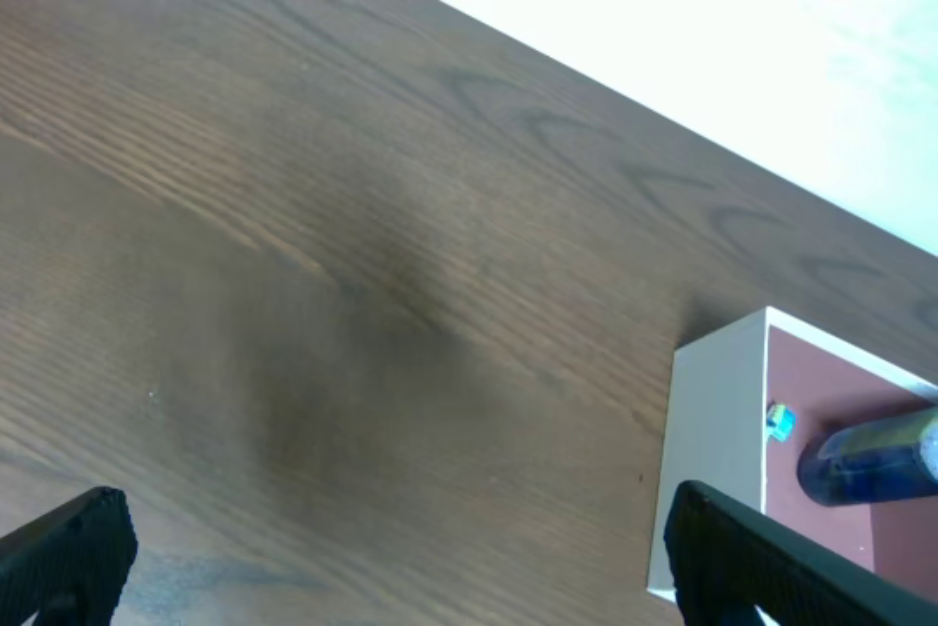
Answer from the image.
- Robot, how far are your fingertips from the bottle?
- roughly 16.9 inches
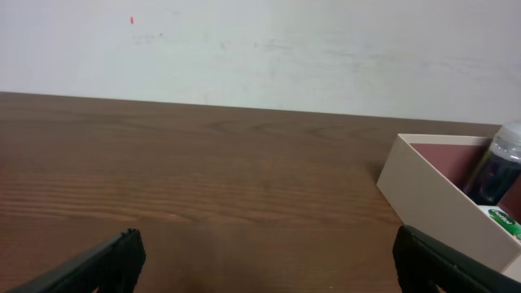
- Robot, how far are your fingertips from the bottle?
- roughly 15.9 inches
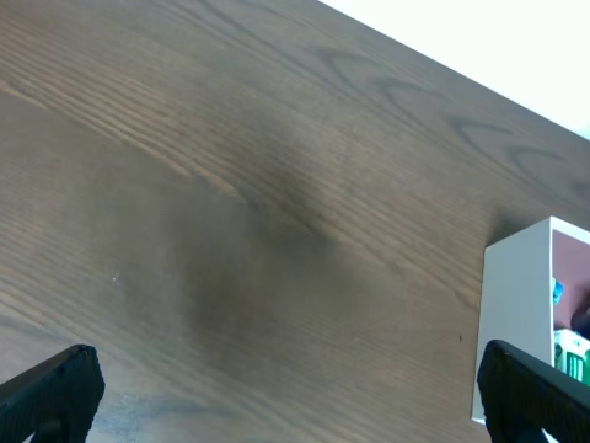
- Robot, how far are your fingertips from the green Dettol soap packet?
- roughly 17.2 inches
